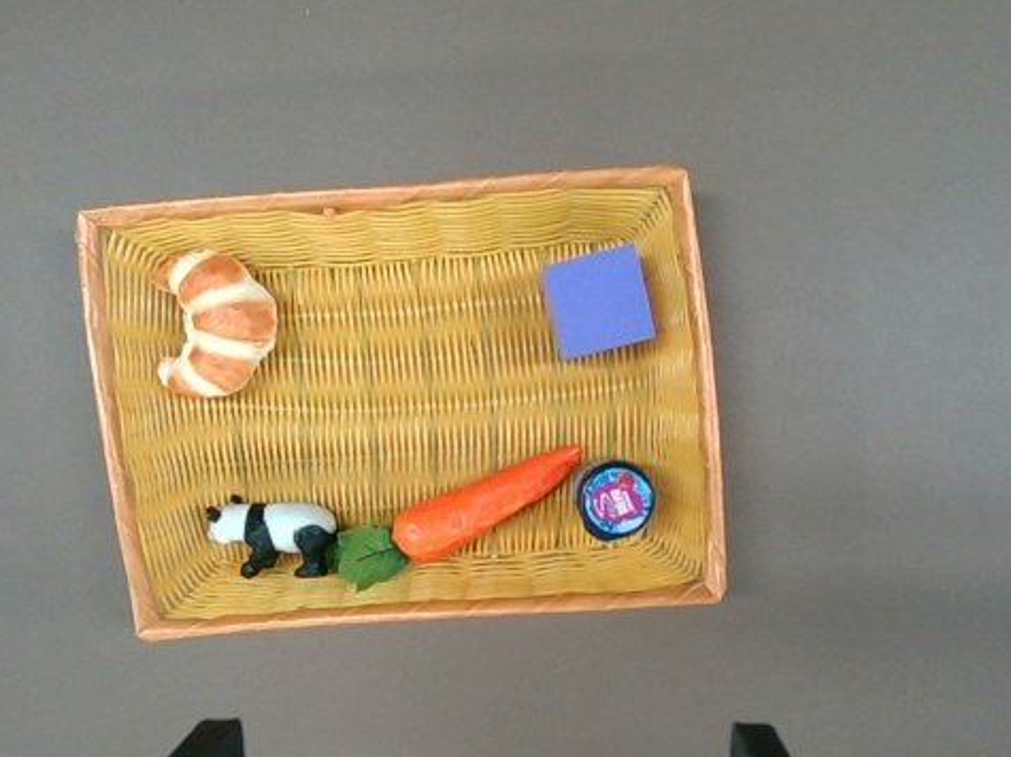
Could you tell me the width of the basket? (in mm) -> 278
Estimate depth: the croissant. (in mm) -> 537
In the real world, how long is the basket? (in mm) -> 395
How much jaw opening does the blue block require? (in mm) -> 60
